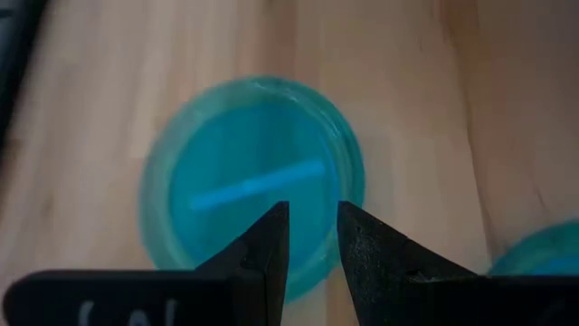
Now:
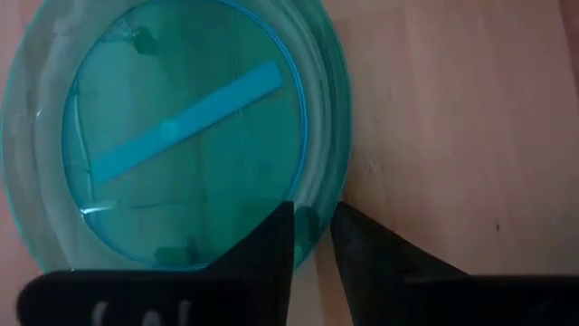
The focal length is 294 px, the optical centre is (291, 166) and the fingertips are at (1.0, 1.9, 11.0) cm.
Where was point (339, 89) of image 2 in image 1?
[358, 177]
